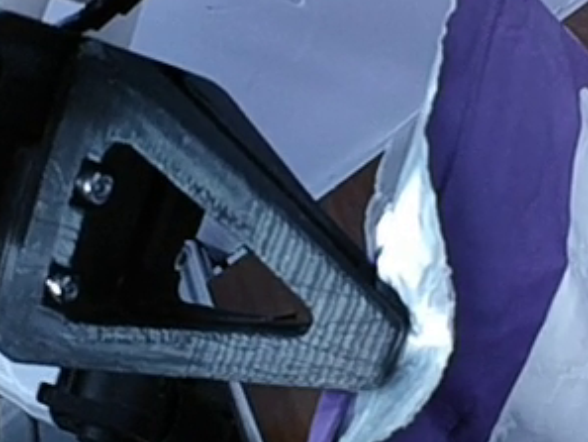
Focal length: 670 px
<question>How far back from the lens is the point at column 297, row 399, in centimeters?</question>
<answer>47.5</answer>
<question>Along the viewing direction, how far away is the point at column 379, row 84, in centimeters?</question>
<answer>60.7</answer>
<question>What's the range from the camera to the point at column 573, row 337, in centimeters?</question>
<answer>12.9</answer>
